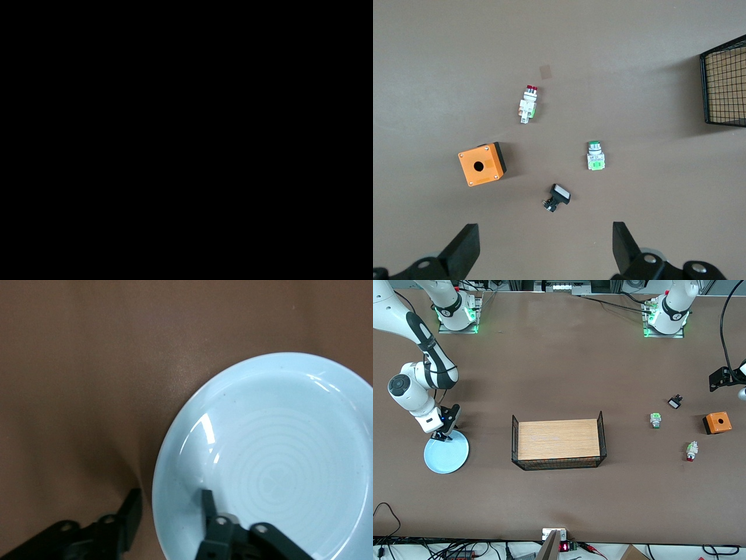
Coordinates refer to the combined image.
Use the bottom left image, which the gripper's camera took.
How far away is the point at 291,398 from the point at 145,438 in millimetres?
111

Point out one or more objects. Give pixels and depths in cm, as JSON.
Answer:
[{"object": "plate", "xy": [274, 467], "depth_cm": 16.9}]

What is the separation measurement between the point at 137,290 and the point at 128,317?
0.020m

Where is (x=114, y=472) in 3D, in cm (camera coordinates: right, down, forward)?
(-5.0, 3.5, 15.3)

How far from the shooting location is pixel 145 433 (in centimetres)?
15.6

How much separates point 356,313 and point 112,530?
0.752ft

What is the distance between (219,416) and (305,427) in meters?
0.068

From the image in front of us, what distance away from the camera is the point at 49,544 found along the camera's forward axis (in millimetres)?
97

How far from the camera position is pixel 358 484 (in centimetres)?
17.9

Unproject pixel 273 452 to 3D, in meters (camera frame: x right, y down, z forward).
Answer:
(0.064, 0.023, 0.168)

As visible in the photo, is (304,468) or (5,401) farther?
(304,468)

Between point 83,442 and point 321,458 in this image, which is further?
point 321,458

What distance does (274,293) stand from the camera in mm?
167

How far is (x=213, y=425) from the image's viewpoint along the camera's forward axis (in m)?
0.161

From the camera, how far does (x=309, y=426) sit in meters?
0.171

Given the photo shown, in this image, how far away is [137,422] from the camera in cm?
15.5

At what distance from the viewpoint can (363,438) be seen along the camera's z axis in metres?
0.177
